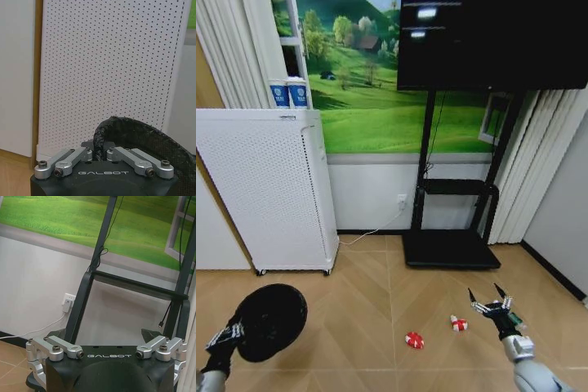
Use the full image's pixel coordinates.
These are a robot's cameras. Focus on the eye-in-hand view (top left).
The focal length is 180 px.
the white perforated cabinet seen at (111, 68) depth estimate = 70 cm.
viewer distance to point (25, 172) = 86 cm.
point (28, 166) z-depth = 90 cm.
